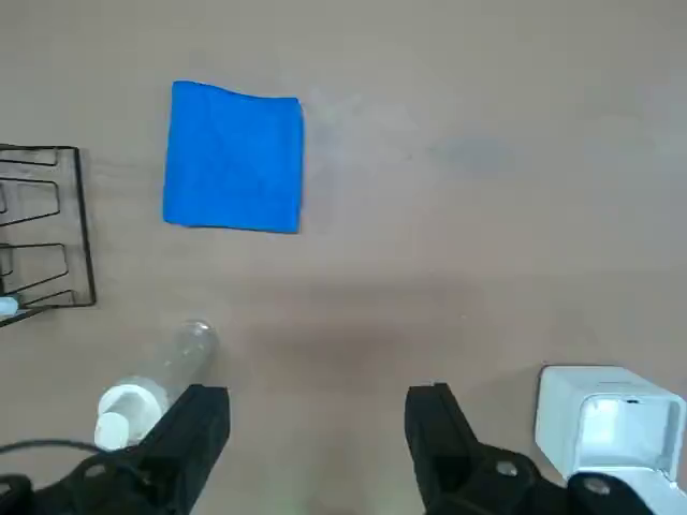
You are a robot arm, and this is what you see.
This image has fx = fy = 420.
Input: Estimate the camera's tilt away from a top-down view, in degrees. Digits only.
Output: 8
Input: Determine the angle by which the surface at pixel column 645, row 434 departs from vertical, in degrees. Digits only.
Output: 47
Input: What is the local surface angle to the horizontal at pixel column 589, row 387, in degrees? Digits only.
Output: 88
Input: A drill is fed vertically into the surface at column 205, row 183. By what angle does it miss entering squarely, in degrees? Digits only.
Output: 2
